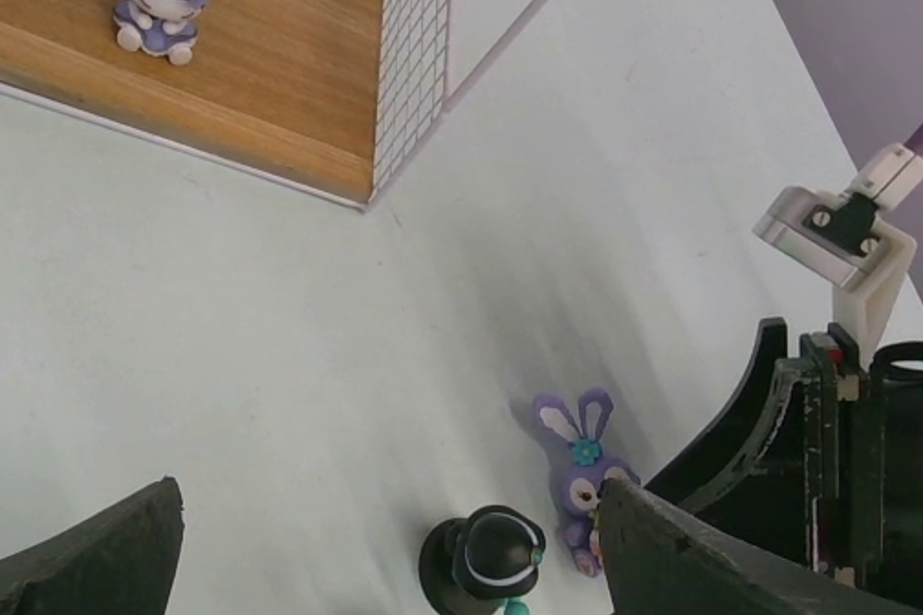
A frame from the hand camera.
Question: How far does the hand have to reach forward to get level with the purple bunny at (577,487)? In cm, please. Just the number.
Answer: 11.2

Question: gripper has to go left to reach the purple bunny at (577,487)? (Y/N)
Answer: N

